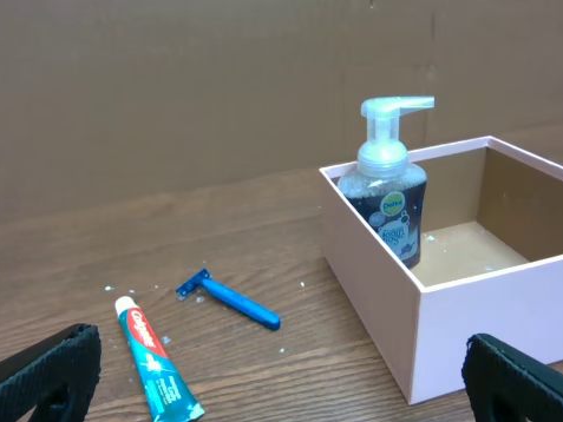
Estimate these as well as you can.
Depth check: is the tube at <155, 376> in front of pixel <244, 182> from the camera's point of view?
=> Yep.
